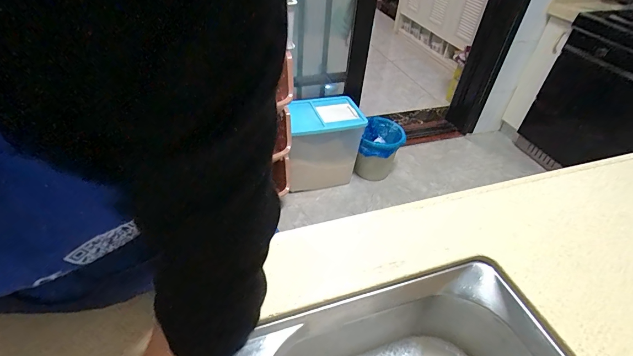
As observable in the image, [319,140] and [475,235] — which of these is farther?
[319,140]

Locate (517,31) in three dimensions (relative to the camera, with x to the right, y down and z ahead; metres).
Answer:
(1.201, -0.878, 2.064)

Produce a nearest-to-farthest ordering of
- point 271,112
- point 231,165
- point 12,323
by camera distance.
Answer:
point 271,112
point 231,165
point 12,323

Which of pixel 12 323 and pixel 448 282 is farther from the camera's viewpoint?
pixel 448 282

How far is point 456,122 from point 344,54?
98.3 centimetres

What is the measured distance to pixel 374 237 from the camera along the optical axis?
545mm

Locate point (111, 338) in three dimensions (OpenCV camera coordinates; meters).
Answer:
(-0.243, 0.190, 0.409)

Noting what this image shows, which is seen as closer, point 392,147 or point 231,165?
point 231,165

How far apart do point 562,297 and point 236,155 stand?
1.686ft

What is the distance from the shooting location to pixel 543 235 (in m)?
0.590

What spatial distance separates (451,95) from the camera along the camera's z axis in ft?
8.279

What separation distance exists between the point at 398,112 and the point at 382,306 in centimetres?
217.0

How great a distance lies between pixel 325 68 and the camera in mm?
1891

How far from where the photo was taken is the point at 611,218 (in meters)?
0.638

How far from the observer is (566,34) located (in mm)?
1703

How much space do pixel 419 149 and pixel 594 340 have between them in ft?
5.930

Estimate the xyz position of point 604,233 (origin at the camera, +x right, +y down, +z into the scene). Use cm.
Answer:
(51.0, 9.9, 61.1)

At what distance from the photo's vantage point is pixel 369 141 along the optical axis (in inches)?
69.23

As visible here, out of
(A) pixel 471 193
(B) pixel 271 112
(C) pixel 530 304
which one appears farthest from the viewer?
(A) pixel 471 193

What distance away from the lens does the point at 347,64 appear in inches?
71.08

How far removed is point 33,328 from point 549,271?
70.6 centimetres

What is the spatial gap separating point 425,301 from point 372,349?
0.127m

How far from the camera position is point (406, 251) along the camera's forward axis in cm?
53.2
